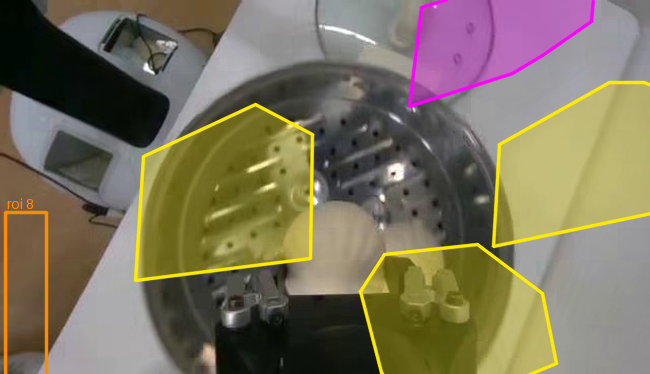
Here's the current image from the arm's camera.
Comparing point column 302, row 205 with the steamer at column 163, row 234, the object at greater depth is point column 302, row 205.
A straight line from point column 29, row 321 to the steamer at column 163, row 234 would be 1.297 metres long.
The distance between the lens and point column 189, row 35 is 1.280 metres.
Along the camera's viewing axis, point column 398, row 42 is 0.494 metres out.
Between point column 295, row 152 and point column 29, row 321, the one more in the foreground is point column 295, row 152.
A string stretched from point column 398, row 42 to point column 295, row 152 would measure 0.277 metres.
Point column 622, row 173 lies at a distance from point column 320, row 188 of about 0.519 metres.
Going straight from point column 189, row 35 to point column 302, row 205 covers 1.241 metres.
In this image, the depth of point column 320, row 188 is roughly 0.335 metres.
